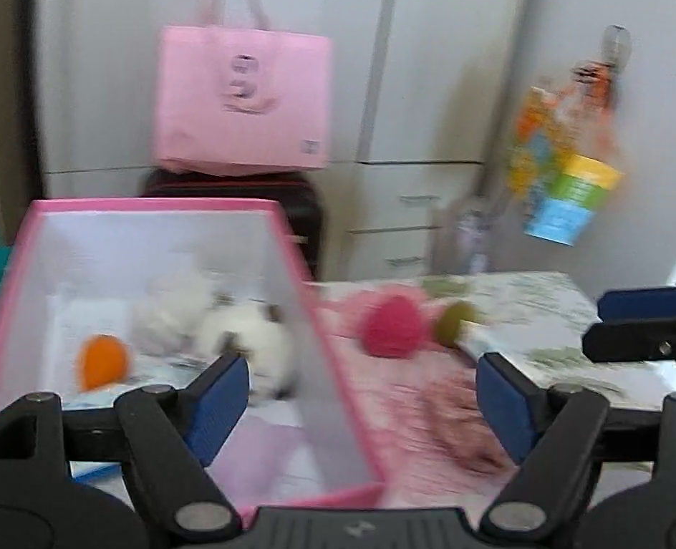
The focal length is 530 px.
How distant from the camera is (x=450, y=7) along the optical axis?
104.5 cm

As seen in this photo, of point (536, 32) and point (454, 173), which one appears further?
point (454, 173)

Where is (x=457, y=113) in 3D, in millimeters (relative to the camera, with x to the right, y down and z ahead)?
(286, -383, 1213)

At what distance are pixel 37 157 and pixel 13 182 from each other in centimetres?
20.2

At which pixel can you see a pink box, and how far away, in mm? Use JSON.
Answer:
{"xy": [344, 391], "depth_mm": 289}

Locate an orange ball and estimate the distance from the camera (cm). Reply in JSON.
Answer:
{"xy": [104, 361], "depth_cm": 36.6}

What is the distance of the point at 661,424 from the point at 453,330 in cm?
41.1

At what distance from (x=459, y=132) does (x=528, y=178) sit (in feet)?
0.988

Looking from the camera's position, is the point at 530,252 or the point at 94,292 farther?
the point at 530,252

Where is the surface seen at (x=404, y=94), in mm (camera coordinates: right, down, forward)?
(147, -400, 1138)

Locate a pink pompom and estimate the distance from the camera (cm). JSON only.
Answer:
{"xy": [392, 326], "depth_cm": 46.3}

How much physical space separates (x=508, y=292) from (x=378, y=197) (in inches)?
28.65

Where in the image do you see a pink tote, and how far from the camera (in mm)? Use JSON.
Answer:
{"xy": [244, 110], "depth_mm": 914}

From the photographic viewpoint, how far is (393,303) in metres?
0.477

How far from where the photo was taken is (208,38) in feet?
2.865

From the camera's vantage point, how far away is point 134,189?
3.474 feet

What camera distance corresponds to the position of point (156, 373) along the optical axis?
405mm

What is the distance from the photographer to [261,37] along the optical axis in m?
0.899

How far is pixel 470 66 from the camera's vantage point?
1.149 metres

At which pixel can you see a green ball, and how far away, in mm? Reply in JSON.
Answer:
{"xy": [455, 323], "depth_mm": 489}

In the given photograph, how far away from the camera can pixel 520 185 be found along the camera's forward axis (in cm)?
102.4

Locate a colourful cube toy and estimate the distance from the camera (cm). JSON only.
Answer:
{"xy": [566, 182], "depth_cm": 87.9}

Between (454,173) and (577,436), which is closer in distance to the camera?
(577,436)
